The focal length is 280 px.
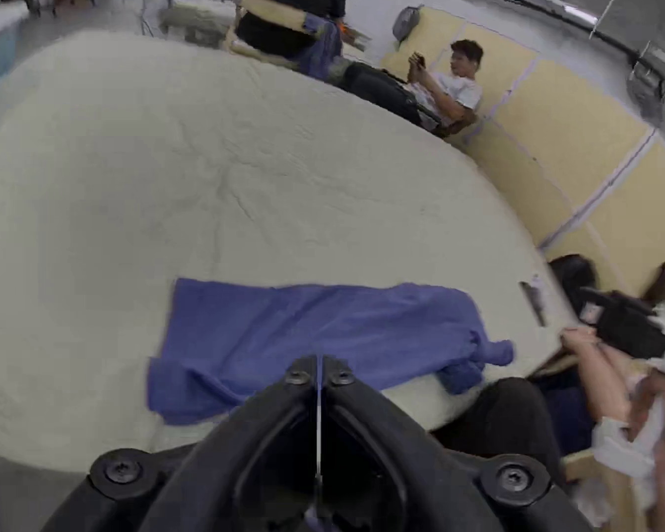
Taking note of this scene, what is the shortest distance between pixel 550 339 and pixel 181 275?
946 mm

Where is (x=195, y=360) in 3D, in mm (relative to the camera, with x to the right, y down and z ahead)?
(-134, 97, 252)

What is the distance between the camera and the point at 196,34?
4.501 ft

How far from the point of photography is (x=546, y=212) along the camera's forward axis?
51.30 inches

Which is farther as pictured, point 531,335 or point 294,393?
point 531,335

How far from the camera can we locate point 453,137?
1.927 metres

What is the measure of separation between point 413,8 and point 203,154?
3421mm

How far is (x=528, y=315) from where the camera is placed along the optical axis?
0.679 m

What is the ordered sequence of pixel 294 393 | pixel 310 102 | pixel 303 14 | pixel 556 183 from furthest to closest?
pixel 556 183, pixel 303 14, pixel 310 102, pixel 294 393

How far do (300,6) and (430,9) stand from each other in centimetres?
244.3

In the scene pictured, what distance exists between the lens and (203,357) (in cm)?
25.8

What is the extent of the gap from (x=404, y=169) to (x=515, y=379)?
62.5 centimetres

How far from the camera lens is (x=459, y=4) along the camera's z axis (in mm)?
2136

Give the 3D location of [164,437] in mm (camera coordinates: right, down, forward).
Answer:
(-153, 167, 205)

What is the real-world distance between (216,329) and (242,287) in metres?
0.067

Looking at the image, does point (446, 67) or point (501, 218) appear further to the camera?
point (446, 67)

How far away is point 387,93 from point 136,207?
4.949 feet

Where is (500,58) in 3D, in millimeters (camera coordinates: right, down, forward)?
(1328, -1548, 1515)

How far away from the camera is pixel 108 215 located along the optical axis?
283 millimetres

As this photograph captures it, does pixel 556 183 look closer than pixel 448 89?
Yes

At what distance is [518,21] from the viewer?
3968mm

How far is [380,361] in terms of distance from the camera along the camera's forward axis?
0.333 m

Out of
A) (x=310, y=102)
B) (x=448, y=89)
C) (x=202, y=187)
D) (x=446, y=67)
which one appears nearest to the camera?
(x=202, y=187)
